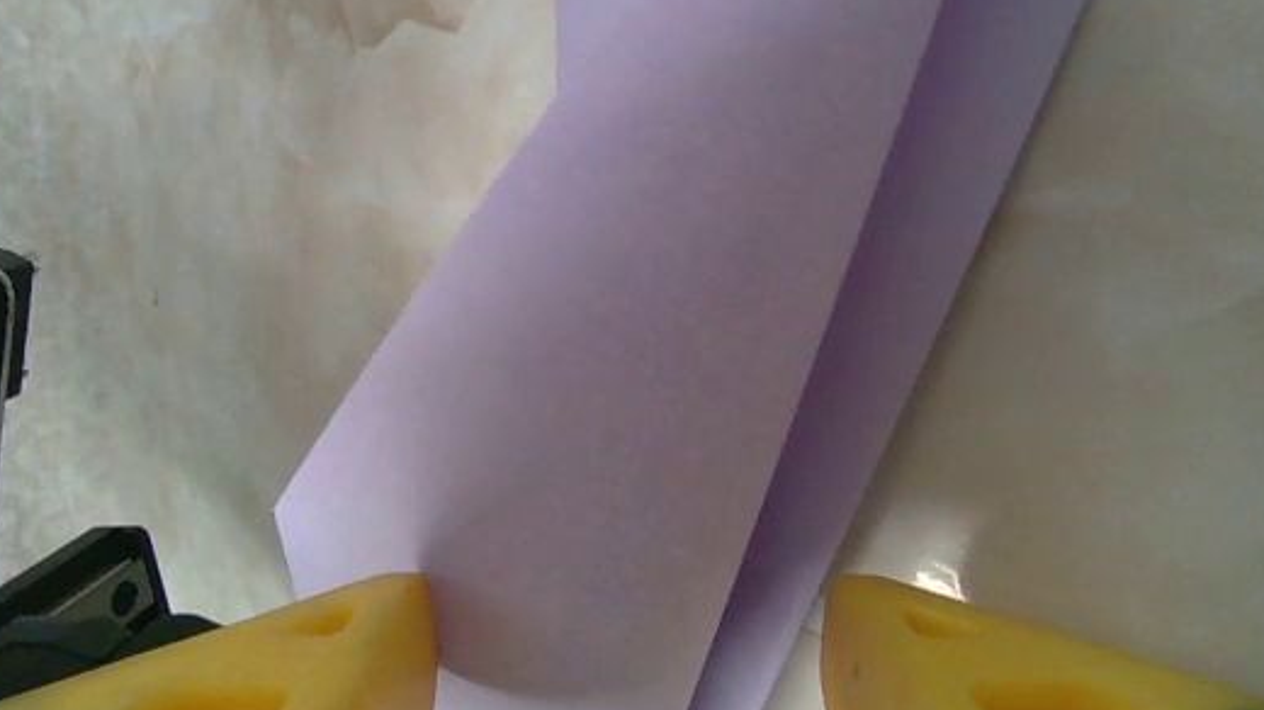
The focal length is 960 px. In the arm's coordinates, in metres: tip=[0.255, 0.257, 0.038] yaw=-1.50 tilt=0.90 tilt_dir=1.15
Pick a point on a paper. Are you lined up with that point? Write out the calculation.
Paper: pixel (674, 375)
Spot straight below the gripper: (631, 624)
Offset right in the picture ≈ 0.008 m
Offset up in the picture ≈ 0.026 m
Picture right, in the arm's axes = (cos(yaw), sin(yaw)) = (cos(-1.50), sin(-1.50)) = (0.071, -0.997)
Picture up, in the arm's axes = (-sin(yaw), cos(yaw)) = (0.997, 0.071)
Move = offset right × picture right + offset up × picture up = 0.008 × (0.071, -0.997) + 0.026 × (0.997, 0.071) = (0.026, -0.006) m
Goal = tip + move = (0.255, 0.257) + (0.026, -0.006) = (0.281, 0.251) m
Distance to move = √(0.026² + (-0.006)²) = 0.027 m
Lined up (within 0.02 m)? 0.027 ≥ 0.02, so no
